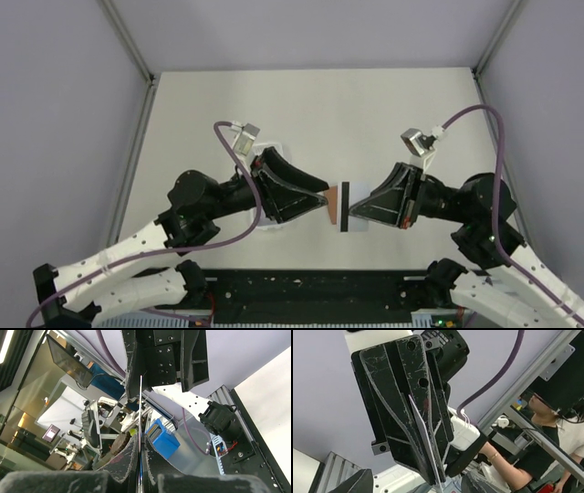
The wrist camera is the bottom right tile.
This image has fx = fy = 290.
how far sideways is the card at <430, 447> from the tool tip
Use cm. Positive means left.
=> -1
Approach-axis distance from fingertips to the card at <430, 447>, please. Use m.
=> 0.04
